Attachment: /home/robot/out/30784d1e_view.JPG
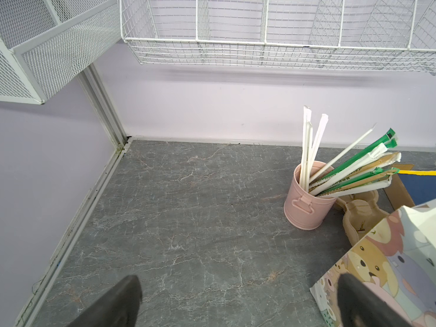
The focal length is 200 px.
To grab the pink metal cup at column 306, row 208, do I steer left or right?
Right.
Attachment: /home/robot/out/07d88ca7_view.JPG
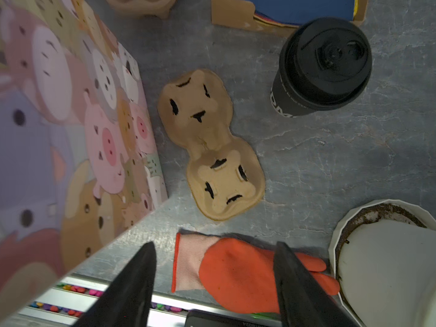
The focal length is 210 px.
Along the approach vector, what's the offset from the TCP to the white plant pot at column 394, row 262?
6.8 centimeters.
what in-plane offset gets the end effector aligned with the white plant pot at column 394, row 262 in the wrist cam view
Right: 18.2 centimeters, down: 11.1 centimeters.
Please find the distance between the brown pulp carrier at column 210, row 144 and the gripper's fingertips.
19.5 centimeters.
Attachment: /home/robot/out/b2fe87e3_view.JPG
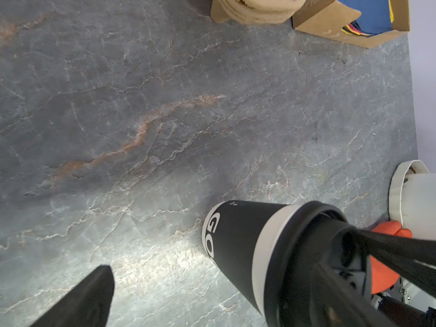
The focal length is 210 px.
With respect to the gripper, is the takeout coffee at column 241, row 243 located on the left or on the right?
Right.
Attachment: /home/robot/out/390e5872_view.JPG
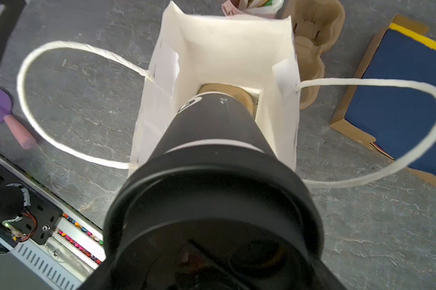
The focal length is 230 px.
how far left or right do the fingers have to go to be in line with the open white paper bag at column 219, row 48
Right: 1.4 centimeters.
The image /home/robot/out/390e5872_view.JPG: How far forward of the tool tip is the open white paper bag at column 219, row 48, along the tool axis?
19.6 centimeters.
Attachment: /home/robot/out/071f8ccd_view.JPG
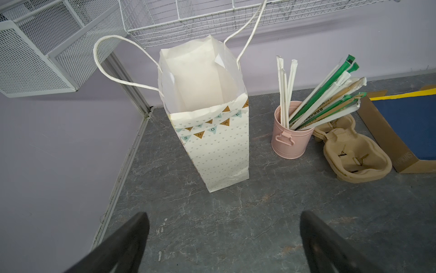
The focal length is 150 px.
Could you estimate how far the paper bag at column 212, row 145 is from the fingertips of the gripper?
18.0 centimeters.
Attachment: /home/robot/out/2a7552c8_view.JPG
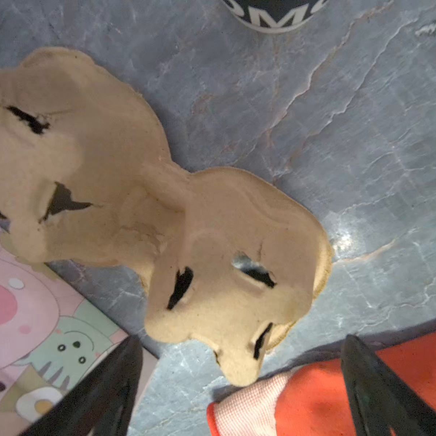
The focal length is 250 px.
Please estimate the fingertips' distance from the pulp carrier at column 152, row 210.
8.5 centimeters.
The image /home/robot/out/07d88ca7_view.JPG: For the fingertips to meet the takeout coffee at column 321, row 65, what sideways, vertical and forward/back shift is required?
Right: 10.3 centimeters, up: 5.6 centimeters, forward: 13.8 centimeters.
